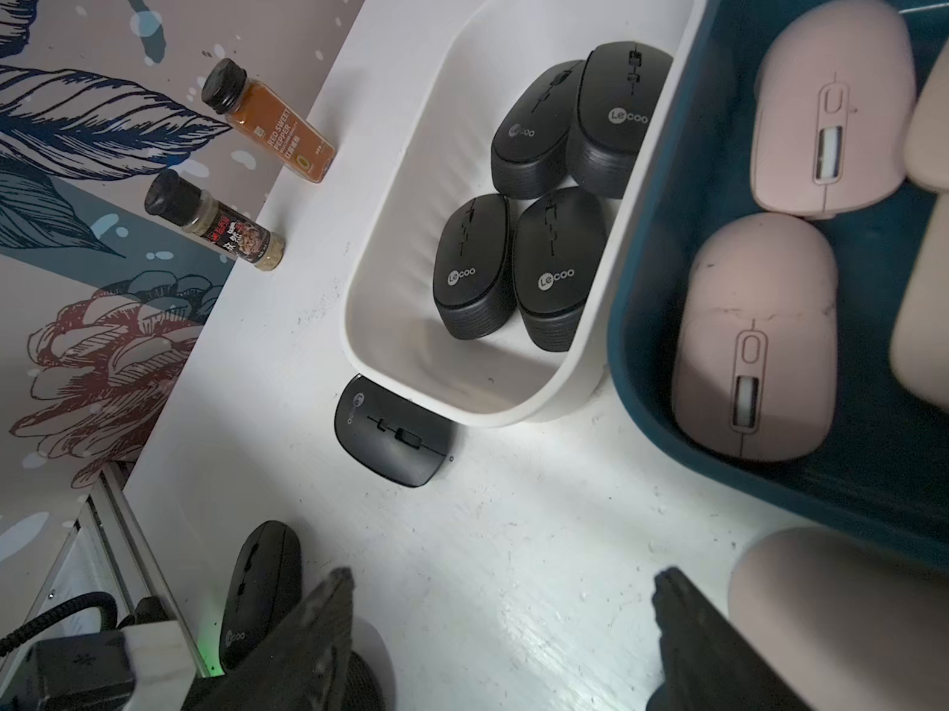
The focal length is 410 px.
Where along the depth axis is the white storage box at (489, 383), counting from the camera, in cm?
about 25.7 centimeters
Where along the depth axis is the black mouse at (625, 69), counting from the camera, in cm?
about 22.5 centimeters
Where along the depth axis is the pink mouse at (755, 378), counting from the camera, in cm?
about 16.0 centimeters
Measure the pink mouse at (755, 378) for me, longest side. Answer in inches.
about 4.0 inches
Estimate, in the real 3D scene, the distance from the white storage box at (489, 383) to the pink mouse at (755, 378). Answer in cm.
about 14.6 centimeters
